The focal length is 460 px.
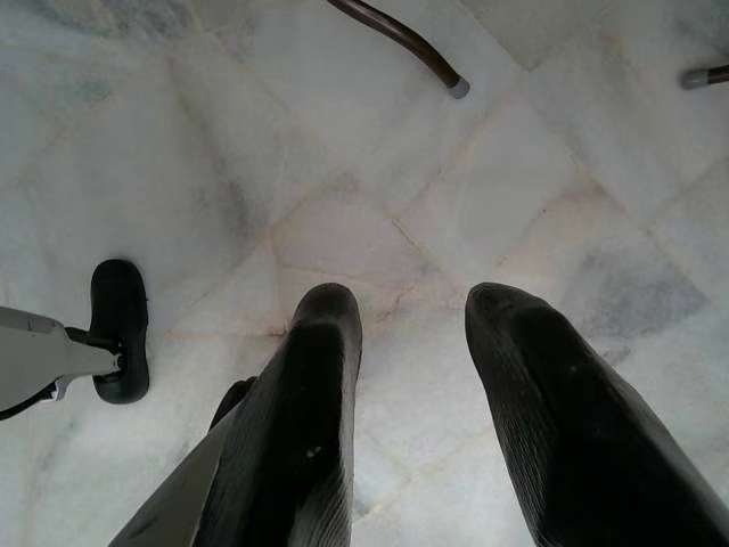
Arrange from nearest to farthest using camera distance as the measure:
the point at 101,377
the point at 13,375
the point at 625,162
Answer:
the point at 13,375, the point at 101,377, the point at 625,162

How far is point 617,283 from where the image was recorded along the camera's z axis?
0.660 metres

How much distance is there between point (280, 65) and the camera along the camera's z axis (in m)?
0.657

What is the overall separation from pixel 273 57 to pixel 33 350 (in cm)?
47.8

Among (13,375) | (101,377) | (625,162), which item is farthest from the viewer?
(625,162)

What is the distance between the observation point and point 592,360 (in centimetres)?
6.6

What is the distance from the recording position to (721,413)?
0.656 m

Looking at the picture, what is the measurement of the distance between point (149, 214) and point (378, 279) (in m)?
0.335

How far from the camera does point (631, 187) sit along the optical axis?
0.666 m

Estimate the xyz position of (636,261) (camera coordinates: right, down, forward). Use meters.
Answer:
(0.393, -0.010, 0.662)

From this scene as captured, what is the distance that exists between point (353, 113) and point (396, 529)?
23.16 inches

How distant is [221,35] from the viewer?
2.155 ft

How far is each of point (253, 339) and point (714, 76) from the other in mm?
742

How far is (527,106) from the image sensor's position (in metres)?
0.666

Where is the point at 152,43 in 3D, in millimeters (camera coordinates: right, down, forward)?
(-306, -322, 654)

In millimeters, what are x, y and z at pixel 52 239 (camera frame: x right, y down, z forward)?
(-438, -40, 640)

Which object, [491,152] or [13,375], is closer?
[13,375]

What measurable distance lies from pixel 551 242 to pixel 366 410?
0.357 metres

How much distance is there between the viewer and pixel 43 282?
0.637 meters

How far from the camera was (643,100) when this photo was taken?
0.672 m

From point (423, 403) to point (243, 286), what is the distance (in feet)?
0.987

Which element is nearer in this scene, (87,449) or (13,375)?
(13,375)
